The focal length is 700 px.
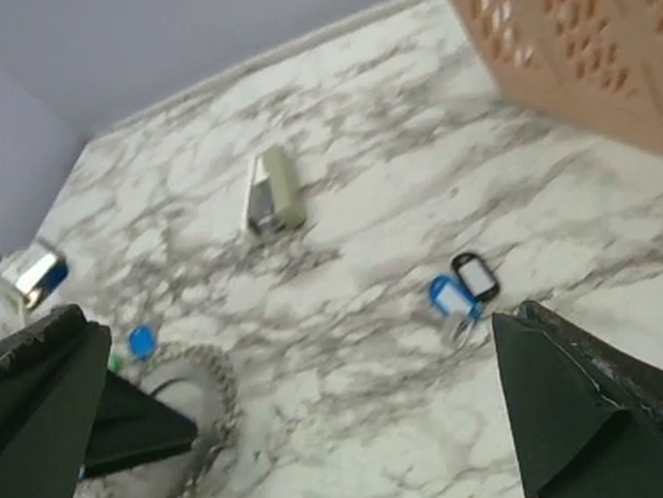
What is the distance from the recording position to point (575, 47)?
427 millimetres

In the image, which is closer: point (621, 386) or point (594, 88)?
point (621, 386)

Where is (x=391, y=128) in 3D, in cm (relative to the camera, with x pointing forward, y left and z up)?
(63.2, -5.5, 10.9)

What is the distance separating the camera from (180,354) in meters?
0.613

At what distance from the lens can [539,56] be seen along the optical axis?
0.463 m

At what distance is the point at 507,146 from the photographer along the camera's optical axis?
53.4cm

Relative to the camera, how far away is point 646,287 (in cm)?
40.3

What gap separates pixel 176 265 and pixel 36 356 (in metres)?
0.596

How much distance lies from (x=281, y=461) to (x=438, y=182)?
0.797ft

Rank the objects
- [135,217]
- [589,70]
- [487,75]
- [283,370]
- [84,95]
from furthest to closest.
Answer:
[84,95] > [135,217] > [487,75] > [283,370] > [589,70]

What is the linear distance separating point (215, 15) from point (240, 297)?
1.375 feet

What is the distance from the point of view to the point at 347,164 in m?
0.640

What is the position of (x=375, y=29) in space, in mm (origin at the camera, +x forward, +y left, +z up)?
(758, -49, 241)

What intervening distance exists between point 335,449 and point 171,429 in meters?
0.107

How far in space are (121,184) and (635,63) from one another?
669mm

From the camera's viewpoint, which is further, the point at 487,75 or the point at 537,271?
the point at 487,75

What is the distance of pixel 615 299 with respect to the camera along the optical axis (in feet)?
1.345

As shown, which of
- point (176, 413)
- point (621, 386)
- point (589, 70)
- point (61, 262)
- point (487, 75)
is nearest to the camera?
point (621, 386)

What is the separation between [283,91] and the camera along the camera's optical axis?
795 mm

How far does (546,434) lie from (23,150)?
104.1cm

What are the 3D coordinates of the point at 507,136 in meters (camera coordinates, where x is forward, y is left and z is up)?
(0.541, -0.137, 0.088)

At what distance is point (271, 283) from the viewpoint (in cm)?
60.1

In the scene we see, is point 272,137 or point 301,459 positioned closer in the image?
point 301,459
